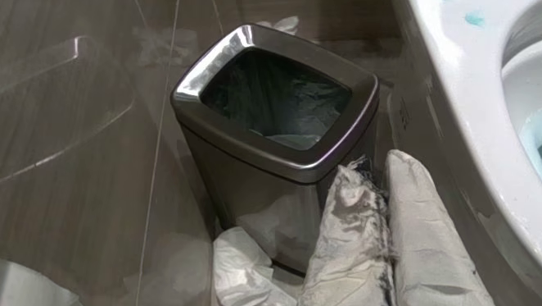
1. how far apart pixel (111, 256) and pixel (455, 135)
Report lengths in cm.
31.4 centimeters
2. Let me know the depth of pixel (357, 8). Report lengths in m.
1.082 meters
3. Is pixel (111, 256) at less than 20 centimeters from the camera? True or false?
False
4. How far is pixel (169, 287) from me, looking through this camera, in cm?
61.3 centimeters
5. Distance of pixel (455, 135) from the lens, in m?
0.459 meters
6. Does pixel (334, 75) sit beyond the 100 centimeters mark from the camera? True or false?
False
